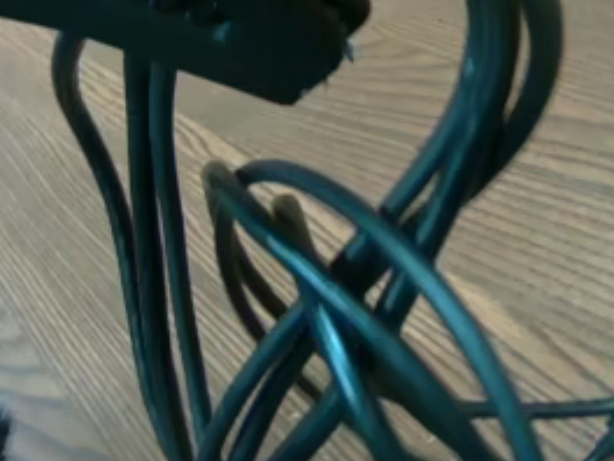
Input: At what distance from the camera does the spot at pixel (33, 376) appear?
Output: Approximately 0.407m.
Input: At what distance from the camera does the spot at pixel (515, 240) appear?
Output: Approximately 0.344m.
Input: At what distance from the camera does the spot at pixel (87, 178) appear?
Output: Approximately 0.514m.
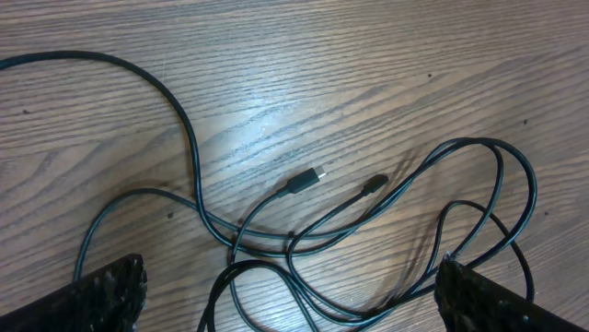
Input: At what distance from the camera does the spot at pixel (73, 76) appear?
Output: Approximately 0.213m.
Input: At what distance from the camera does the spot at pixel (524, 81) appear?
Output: Approximately 0.320m.
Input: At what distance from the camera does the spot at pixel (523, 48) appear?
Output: Approximately 0.318m.
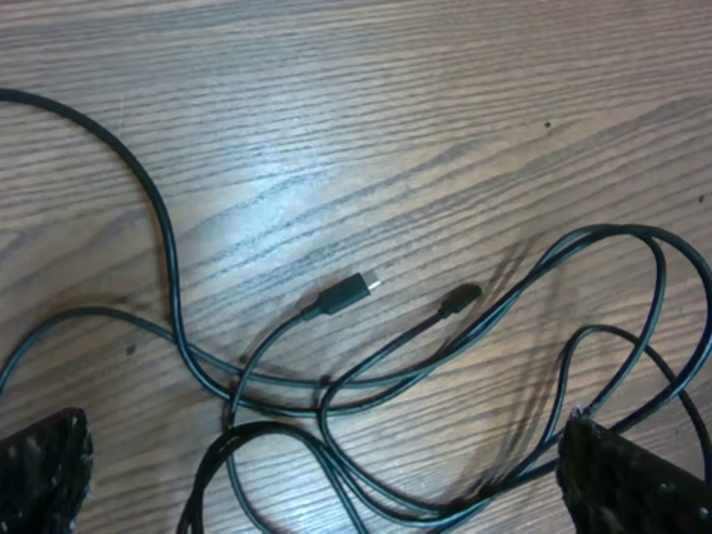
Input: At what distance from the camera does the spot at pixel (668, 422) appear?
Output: Approximately 0.333m.
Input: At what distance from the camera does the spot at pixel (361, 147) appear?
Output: Approximately 0.261m.
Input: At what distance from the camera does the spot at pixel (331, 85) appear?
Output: Approximately 0.255m.
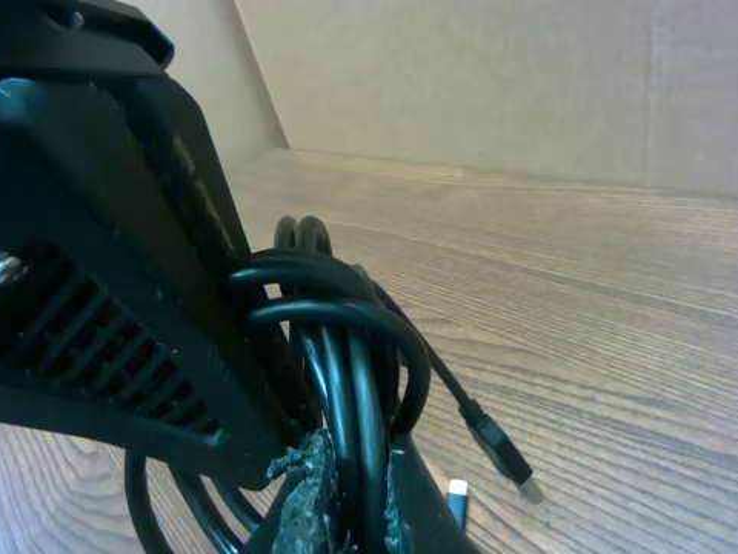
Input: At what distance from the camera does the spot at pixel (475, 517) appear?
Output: Approximately 0.302m.
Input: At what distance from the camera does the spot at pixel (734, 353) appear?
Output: Approximately 0.333m.
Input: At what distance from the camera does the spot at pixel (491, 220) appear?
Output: Approximately 0.555m.
